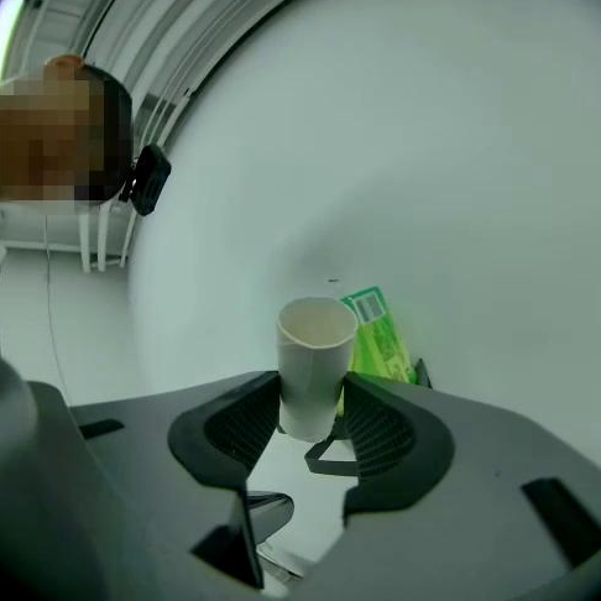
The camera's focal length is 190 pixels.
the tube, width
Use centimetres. Around 4.0 cm across.
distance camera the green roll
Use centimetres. Depth: 14.8 cm.
